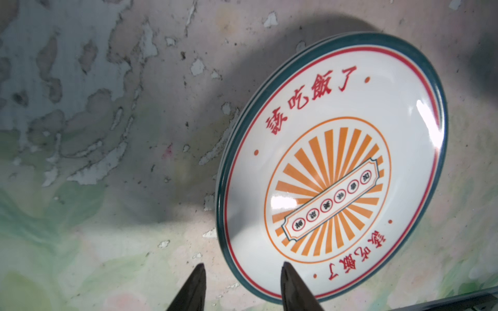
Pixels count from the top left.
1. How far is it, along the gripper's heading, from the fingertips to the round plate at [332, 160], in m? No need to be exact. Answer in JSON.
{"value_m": 0.05}
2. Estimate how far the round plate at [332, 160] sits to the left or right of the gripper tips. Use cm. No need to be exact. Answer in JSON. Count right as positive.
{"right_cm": 6}
